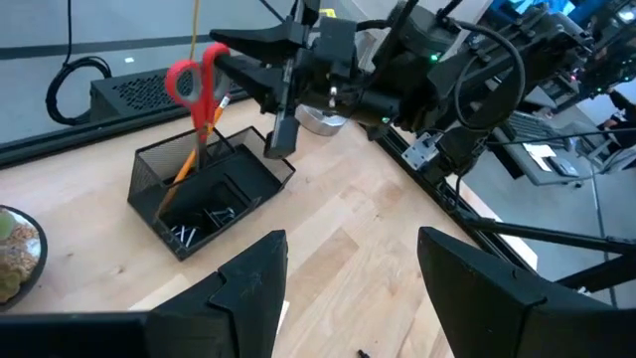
> Identify whether the end effector should move up or down in the wrist image to point at the red-handled scissors at (194, 81). Format: JSON
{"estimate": "up"}
> How far ahead of your fingertips is the dark organizer at (208, 194), counting only the way the gripper faces in m? Format: JSON
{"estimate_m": 0.305}
> What's the approach-axis offset to the red-handled scissors at (194, 81) from the fingertips in m? Format: JSON
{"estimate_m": 0.230}
> Could you work out how far sideways the hand must move to line up with the dark organizer at (208, 194) in m? Format: JSON Count right as positive.
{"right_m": -0.163}
> Give the lateral move that would center the gripper on the red-handled scissors at (194, 81). (Unit: m) Format: JSON Count right as positive.
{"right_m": -0.134}
